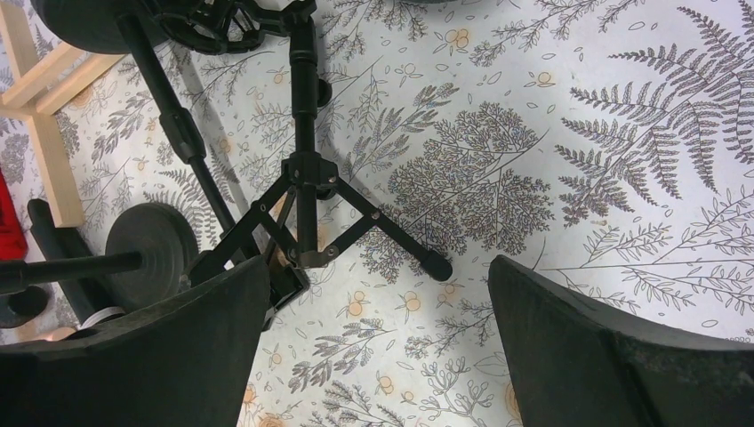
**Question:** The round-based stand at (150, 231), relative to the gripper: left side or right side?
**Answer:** left

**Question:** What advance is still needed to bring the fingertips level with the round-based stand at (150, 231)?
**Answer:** 13.5 cm

